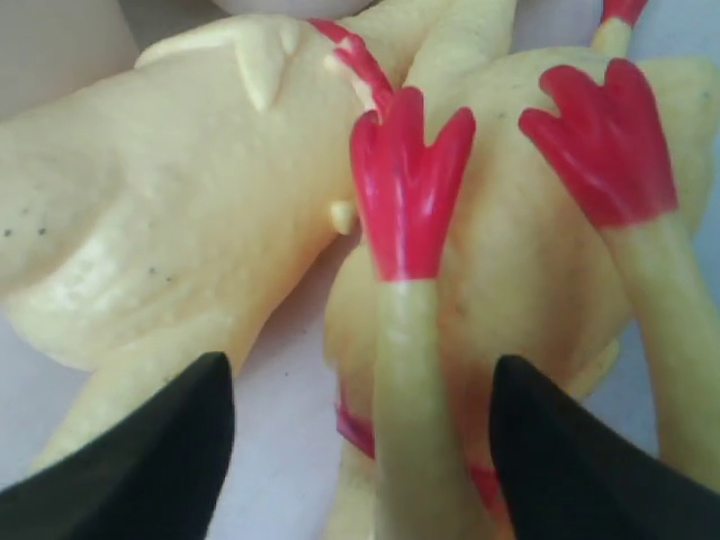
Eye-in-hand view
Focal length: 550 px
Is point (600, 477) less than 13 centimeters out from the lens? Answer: Yes
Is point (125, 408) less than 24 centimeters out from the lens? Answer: Yes
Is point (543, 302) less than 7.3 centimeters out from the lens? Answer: No
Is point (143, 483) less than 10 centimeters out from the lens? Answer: Yes
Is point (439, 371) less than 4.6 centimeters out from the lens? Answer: No
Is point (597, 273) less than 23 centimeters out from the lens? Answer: Yes
